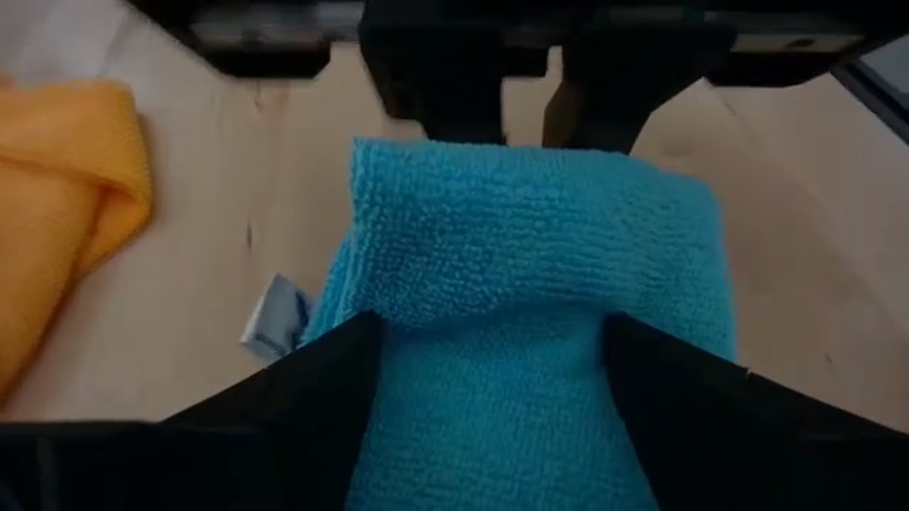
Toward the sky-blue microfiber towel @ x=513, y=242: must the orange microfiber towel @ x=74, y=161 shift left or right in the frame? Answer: right
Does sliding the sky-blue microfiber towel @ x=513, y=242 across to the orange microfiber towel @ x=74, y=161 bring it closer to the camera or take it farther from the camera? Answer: farther
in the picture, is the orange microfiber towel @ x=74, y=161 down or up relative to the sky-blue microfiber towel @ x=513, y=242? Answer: up
